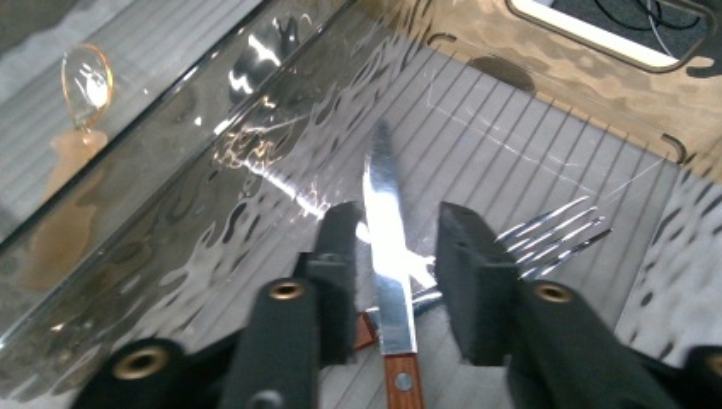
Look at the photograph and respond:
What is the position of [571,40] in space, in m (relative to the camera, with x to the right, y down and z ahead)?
(0.105, -0.083, 0.183)

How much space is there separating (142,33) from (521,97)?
0.228m

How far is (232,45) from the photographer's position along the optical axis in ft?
0.402

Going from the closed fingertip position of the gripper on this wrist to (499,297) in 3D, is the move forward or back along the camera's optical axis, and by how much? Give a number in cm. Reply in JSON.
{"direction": "back", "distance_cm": 3.8}

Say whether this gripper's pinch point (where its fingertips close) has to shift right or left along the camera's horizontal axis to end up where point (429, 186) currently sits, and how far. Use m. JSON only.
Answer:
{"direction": "right", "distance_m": 0.025}

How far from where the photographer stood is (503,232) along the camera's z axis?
0.563 ft

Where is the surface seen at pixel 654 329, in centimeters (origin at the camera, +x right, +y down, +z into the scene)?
(10.8, 4.5, 13.4)

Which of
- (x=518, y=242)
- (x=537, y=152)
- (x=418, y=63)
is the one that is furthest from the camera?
(x=418, y=63)

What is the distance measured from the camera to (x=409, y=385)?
0.141m

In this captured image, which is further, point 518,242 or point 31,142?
point 31,142

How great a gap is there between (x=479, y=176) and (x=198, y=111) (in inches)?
5.09

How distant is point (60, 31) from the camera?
0.697 feet

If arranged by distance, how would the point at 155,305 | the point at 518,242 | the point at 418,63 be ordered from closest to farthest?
the point at 155,305, the point at 518,242, the point at 418,63

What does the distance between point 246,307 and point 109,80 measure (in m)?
0.157

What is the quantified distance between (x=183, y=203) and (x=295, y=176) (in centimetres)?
6.0

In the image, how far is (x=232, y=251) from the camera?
0.511 ft

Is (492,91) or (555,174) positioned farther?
(492,91)

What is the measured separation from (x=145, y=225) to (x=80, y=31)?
18.7 centimetres

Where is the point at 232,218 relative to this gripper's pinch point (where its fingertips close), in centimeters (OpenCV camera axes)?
(-5.9, -0.3, 3.3)

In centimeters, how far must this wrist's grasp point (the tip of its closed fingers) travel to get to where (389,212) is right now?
6.1

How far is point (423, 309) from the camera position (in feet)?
0.519

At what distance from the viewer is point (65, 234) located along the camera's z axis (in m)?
0.105

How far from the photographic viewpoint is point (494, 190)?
0.180 m

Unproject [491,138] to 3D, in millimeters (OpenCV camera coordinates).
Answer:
(68, -35, 192)

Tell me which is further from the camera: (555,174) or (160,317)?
(555,174)

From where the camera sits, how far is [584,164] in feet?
0.608

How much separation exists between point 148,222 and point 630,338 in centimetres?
18.0
